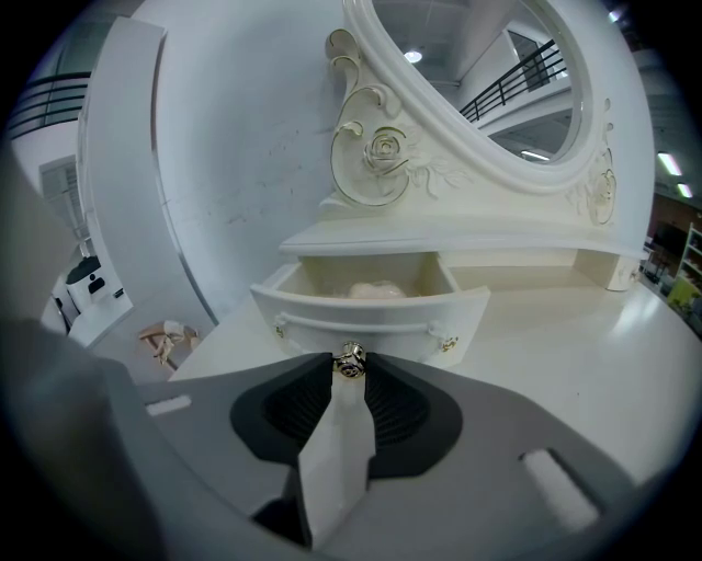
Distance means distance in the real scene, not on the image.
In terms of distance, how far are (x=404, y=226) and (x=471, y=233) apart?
0.244 ft

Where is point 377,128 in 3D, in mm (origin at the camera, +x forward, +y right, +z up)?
(191, 39, 215)

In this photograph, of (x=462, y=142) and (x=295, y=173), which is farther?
(x=295, y=173)

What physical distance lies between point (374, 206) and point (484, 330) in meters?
0.227

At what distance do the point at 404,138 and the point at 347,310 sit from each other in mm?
247

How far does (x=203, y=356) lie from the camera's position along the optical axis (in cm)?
15.6

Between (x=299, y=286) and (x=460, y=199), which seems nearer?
(x=299, y=286)

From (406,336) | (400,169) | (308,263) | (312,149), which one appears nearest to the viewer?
(406,336)

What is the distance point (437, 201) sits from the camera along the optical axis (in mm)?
234

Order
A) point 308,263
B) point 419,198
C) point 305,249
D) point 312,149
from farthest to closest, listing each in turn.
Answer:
point 312,149, point 419,198, point 308,263, point 305,249

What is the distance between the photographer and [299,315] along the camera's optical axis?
0.117 metres

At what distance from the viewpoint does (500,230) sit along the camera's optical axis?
143 mm

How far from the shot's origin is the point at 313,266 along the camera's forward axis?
18.8 centimetres

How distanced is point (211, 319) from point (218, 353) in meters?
0.667

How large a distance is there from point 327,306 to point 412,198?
0.222 m

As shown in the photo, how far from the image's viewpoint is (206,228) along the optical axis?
40.9cm

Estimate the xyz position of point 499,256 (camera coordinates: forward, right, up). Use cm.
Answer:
(23.4, 26.2, 3.6)

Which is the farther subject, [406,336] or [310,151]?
[310,151]

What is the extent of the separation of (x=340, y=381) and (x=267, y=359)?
82 millimetres

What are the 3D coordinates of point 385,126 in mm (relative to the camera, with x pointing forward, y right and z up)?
(187, 50, 217)

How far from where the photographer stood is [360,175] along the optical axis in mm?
231

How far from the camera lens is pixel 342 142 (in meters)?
0.211

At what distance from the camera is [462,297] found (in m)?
0.098
